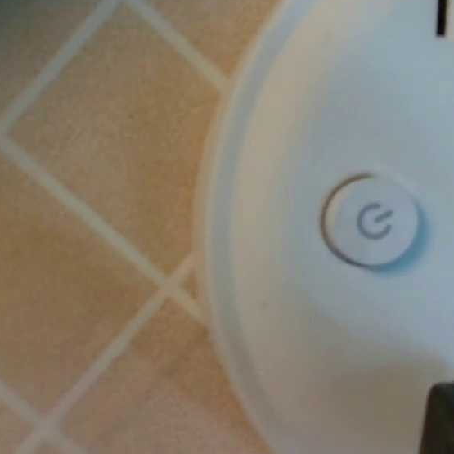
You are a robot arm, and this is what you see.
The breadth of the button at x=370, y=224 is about 1.6 centimeters.
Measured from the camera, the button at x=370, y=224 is 11.8 centimeters away.
